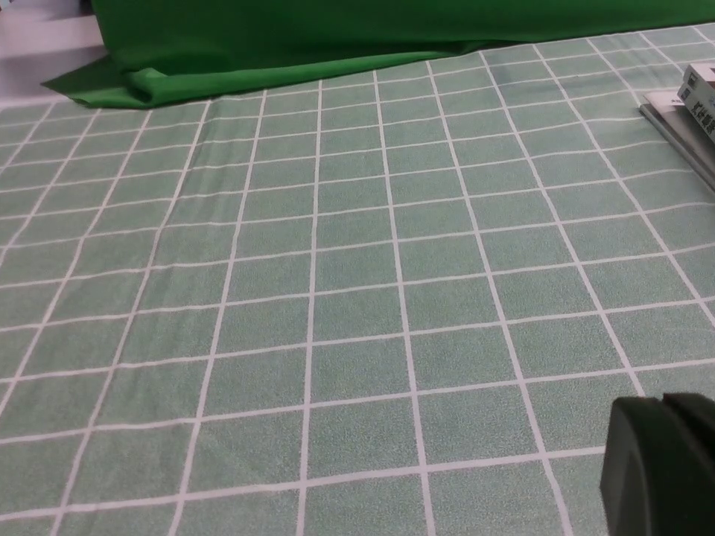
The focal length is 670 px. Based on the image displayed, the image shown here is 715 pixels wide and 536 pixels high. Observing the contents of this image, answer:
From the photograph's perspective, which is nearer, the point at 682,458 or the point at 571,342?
the point at 682,458

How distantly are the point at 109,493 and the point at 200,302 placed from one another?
0.395 feet

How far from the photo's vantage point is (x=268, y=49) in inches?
24.19

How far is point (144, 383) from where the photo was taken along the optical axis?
0.333m

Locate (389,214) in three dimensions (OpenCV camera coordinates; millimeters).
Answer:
(20, -34, 422)

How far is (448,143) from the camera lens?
1.596 ft

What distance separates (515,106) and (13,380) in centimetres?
38.4

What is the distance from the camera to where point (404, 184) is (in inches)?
17.70

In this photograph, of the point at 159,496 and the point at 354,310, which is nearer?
the point at 159,496

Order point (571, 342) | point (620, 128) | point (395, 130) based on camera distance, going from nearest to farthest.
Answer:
point (571, 342), point (620, 128), point (395, 130)

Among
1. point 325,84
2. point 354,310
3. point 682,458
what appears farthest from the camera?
point 325,84

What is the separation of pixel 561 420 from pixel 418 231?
0.529 ft

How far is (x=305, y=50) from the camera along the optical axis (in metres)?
0.615

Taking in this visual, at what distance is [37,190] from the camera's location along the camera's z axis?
0.511 metres

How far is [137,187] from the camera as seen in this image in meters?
0.498

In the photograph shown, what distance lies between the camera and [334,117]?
0.547 m

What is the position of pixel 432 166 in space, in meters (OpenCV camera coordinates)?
(0.052, -0.070, 0.462)

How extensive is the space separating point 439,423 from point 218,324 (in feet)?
0.449

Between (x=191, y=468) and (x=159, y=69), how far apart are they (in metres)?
0.439

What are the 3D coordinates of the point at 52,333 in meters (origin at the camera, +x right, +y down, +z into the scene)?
(-0.163, 0.035, 0.374)

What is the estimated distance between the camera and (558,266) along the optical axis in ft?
1.167

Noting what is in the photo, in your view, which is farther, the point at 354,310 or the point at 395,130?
the point at 395,130

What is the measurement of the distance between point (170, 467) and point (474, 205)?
0.761ft
